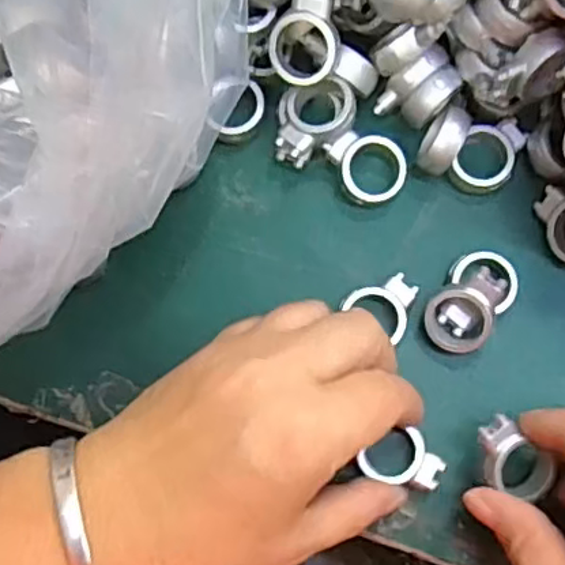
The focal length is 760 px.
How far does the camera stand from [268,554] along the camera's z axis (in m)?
0.230

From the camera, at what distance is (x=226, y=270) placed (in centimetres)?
30.6

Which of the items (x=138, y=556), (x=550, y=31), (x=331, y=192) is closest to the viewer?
(x=138, y=556)

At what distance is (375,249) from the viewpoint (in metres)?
0.306

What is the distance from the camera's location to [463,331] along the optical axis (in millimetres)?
294

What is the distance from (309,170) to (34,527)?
17.4cm

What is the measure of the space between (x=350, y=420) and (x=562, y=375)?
11.5cm

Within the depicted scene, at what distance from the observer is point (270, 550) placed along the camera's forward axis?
23.0 centimetres

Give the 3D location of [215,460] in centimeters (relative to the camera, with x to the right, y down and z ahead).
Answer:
(-1.9, 5.2, 21.9)

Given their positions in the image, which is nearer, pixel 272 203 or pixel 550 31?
pixel 550 31

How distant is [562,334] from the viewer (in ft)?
0.986

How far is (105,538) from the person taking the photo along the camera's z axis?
0.706 ft

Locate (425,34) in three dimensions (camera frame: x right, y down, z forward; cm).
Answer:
(5.3, -9.0, 28.7)

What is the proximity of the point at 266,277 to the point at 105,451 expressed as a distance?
10.4 centimetres

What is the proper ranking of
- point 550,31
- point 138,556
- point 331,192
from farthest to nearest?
point 331,192 → point 550,31 → point 138,556

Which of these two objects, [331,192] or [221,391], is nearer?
[221,391]

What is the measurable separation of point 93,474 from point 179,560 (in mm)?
36

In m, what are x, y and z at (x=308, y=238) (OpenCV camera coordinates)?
(0.011, -0.017, 0.310)

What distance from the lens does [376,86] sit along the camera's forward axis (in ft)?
1.010

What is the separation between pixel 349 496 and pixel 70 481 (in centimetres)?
9.5

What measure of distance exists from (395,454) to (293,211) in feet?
0.346

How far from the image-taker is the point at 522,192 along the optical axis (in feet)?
1.013

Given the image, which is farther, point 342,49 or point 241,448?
point 342,49
